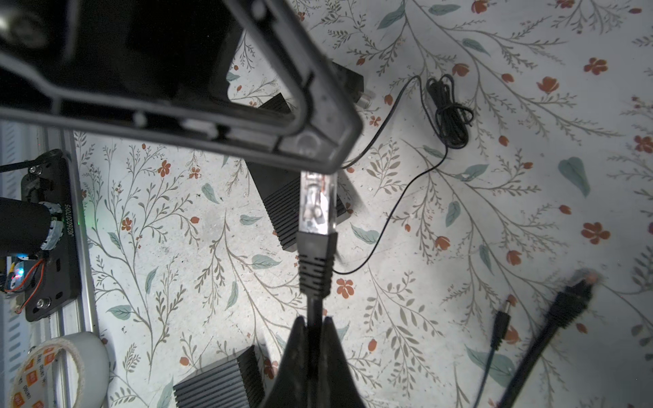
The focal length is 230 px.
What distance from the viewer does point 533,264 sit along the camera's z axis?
183 millimetres

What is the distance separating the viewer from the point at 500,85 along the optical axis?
22.1 cm

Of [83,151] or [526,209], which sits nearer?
[526,209]

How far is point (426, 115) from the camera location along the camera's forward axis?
0.755ft

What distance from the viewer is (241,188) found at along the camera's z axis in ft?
0.846

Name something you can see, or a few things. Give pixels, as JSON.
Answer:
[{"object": "clear network plug", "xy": [315, 201]}]

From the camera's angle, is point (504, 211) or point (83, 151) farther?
point (83, 151)

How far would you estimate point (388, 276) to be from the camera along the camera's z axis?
8.04 inches

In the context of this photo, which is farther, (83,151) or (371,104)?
(83,151)

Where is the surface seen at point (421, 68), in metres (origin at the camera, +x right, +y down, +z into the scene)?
(0.114, -0.130, 0.243)

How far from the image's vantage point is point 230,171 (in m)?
0.266

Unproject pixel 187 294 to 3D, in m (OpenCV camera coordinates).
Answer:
(-0.134, 0.095, 0.243)

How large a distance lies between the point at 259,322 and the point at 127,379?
0.510ft

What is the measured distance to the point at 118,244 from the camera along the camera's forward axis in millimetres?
278

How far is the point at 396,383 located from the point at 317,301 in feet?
0.523

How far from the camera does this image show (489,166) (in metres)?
0.206

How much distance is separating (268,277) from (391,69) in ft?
0.803

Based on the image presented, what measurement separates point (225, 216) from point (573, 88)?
0.353 meters
